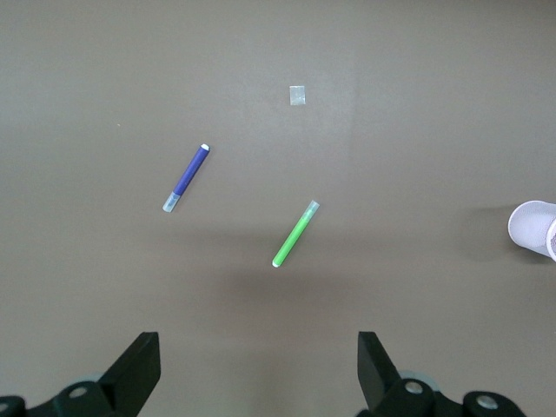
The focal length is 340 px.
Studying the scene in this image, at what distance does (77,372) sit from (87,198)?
33.7 cm

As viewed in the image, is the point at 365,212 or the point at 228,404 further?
the point at 228,404

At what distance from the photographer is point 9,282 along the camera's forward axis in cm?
61.2

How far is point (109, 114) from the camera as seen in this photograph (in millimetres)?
558

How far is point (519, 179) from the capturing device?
54.6cm

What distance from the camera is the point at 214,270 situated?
592 millimetres

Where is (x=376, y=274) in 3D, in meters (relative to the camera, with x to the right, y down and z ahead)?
(0.166, 0.108, 0.581)

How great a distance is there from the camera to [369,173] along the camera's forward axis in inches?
21.85

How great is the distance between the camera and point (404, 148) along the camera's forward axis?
54.6 cm

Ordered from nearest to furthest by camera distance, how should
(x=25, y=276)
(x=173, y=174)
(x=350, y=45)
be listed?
(x=350, y=45)
(x=173, y=174)
(x=25, y=276)

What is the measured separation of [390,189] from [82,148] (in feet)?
1.723

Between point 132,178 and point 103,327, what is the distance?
286mm

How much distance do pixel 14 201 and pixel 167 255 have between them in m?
0.287

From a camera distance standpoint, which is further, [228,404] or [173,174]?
[228,404]

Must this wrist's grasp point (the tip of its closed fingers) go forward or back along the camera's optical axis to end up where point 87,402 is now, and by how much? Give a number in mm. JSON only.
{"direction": "back", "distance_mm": 65}

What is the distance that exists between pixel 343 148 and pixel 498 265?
33.3 cm

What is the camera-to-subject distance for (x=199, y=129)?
1.824 ft

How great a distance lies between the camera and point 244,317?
60.3 cm

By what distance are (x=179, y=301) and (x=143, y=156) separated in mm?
261

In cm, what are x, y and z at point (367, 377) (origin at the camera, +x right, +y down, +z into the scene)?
(3.5, 6.6, 13.4)

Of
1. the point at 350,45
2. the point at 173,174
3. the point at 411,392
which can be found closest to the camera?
the point at 411,392

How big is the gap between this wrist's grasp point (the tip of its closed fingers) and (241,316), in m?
0.460

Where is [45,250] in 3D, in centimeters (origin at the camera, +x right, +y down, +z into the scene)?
(-42.3, 6.9, 60.0)

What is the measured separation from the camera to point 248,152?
0.558 m

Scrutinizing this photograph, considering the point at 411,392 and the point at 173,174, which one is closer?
the point at 411,392

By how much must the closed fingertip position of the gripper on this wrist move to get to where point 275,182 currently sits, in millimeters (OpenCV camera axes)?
(2, -113, 400)

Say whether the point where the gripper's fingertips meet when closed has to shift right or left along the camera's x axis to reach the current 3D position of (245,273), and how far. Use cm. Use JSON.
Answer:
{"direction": "left", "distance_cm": 5.1}
